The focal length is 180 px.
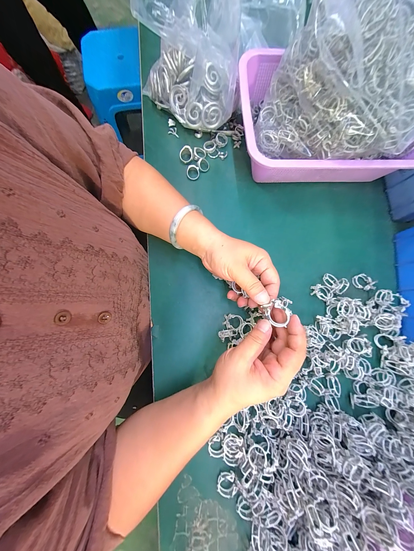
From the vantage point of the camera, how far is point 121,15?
4.163ft

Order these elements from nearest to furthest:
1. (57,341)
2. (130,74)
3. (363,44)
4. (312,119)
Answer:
(57,341)
(363,44)
(312,119)
(130,74)

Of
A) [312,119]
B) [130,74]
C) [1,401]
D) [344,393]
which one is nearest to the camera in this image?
[1,401]

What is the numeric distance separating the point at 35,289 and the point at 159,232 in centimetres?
17.0

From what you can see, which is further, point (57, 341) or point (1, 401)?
point (57, 341)

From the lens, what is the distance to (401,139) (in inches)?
9.58

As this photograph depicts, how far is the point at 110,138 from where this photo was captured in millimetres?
220

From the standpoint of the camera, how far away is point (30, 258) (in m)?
0.146

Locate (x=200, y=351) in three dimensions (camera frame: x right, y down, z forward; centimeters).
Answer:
(-1.0, 11.9, 28.4)

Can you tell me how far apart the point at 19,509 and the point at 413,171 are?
62.3cm

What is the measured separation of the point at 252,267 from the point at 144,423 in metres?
0.237

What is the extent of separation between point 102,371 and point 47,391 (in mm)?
44

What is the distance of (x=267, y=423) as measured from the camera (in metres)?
0.263

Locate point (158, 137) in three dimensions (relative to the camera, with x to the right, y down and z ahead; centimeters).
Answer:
(-9.5, -26.8, 35.0)

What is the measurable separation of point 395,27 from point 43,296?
41.8 centimetres

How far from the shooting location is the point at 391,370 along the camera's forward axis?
0.947 ft

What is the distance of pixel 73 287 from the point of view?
171 mm

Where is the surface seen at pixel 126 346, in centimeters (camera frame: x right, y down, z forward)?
(-9.6, 8.4, 21.4)

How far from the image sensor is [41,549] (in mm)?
139

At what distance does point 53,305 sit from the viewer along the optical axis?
0.159 meters

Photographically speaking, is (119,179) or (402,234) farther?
(402,234)

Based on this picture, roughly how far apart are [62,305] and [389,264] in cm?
50.3

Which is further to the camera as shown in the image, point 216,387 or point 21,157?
point 216,387
